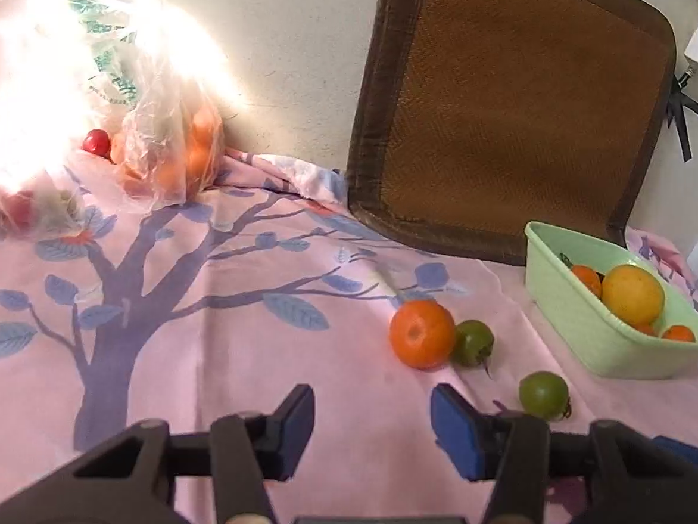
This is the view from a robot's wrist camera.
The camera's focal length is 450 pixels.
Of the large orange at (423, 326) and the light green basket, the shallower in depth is the large orange.
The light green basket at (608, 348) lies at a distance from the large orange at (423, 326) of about 149 mm.
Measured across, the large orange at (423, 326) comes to 37 mm.
